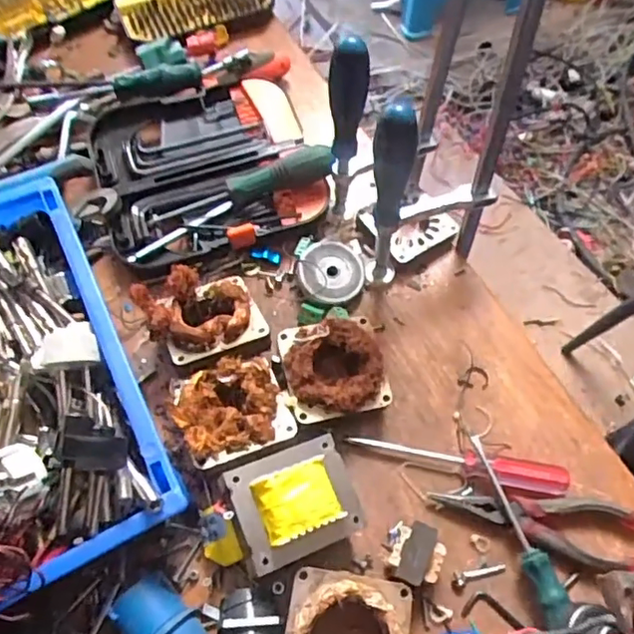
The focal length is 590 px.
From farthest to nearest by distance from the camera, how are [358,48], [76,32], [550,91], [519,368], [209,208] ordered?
[550,91]
[76,32]
[209,208]
[519,368]
[358,48]

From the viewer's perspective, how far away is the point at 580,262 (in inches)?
54.64

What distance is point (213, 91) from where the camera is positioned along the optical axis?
654 mm

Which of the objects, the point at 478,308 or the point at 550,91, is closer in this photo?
the point at 478,308

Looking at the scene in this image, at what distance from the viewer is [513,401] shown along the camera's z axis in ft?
1.667

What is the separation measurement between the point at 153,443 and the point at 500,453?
0.276m

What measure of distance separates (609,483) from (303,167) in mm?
382

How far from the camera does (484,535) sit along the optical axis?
1.480 feet

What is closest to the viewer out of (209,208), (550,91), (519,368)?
(519,368)

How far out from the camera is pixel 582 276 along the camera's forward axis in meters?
1.362

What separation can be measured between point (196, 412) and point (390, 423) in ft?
0.532

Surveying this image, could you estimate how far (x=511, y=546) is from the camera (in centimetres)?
44.7

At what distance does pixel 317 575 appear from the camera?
40.5 centimetres

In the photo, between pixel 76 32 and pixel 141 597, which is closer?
pixel 141 597

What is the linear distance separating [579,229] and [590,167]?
0.230 m

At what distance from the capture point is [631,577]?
0.809ft

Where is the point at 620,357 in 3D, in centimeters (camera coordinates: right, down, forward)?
(64.7, 8.6, 126.2)

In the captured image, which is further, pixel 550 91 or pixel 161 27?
pixel 550 91

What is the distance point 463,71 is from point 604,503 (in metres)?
1.524

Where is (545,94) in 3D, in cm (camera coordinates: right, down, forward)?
(66.0, -64.3, 171.0)

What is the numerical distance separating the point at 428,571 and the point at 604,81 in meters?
1.761

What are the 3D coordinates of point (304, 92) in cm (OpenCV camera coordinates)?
(-1.5, -26.6, 70.2)

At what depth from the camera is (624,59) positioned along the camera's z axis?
1.788 meters
